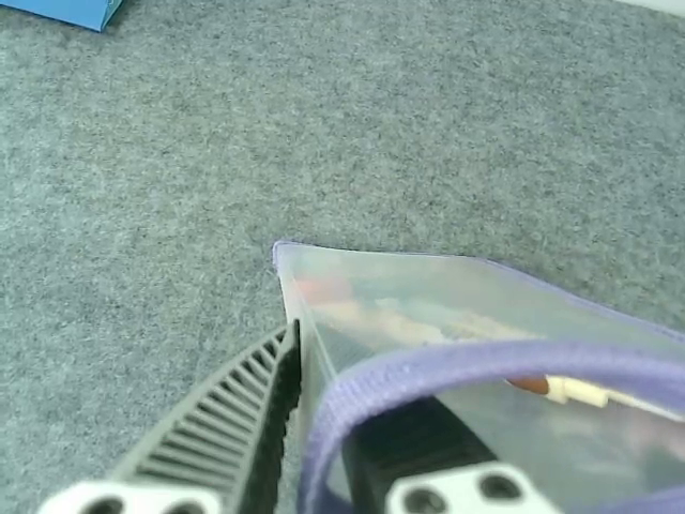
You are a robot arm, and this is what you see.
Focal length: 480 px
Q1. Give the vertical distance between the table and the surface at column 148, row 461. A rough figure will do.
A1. ~18 cm

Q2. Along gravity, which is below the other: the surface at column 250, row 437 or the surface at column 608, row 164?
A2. The surface at column 608, row 164

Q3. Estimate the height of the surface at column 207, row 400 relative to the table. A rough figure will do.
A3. ~17 cm

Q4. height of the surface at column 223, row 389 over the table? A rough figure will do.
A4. ~16 cm

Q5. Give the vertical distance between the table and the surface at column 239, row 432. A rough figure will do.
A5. ~18 cm

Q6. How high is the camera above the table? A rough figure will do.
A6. ~27 cm

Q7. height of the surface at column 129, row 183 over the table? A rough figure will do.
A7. ~0 cm

